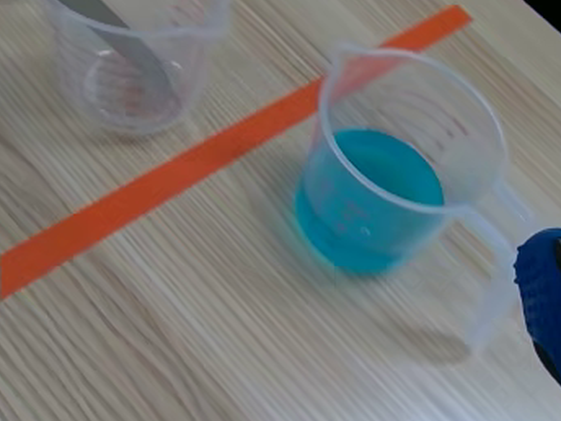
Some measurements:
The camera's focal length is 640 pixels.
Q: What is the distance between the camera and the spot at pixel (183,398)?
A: Around 29.1 centimeters.
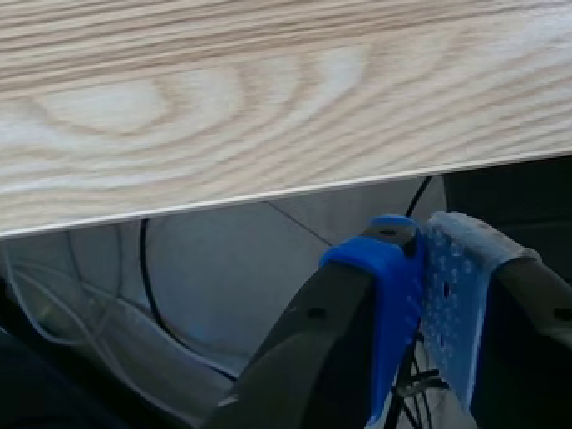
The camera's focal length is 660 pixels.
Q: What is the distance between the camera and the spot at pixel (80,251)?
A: Around 97.5 centimeters.
